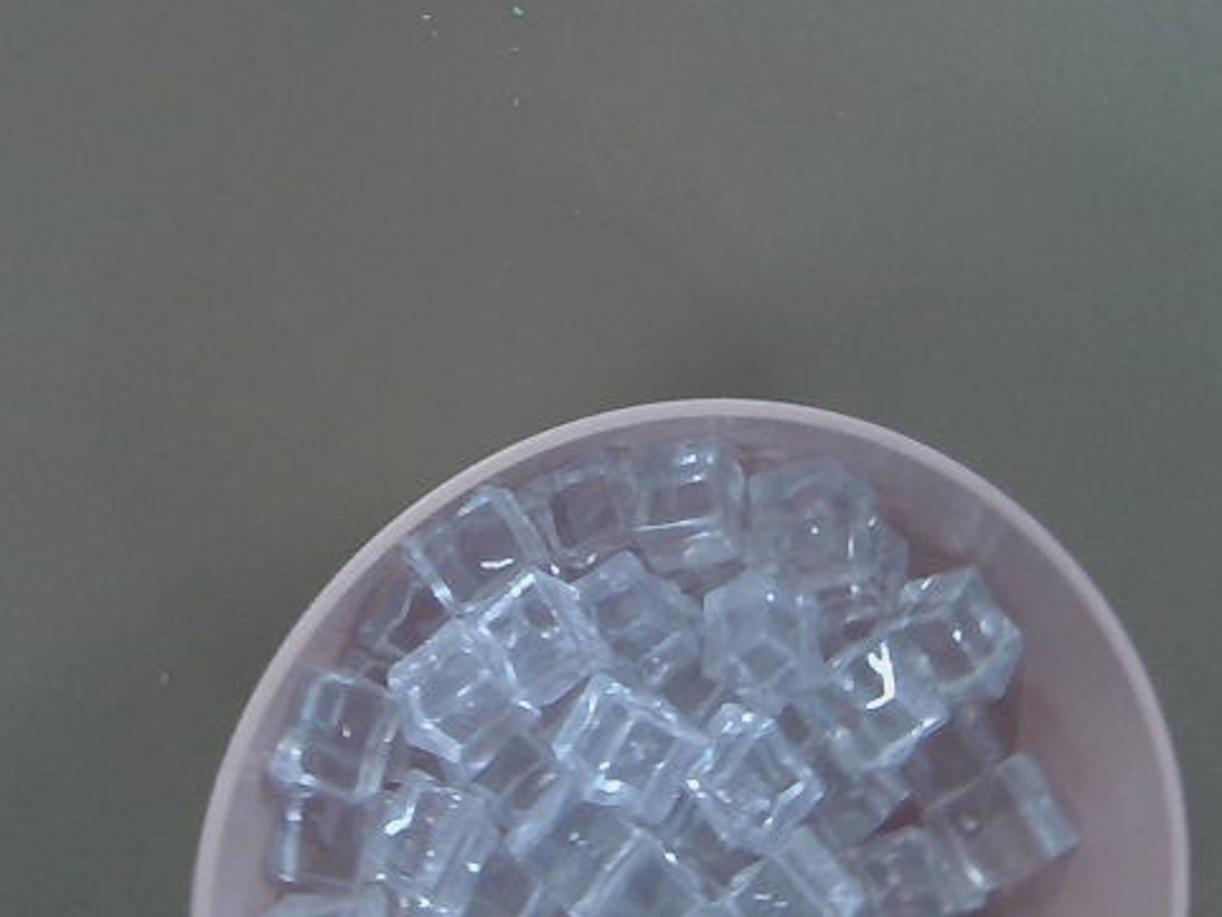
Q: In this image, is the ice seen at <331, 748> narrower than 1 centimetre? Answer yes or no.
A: No
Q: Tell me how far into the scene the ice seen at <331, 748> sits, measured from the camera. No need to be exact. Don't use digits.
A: Twenty-five centimetres
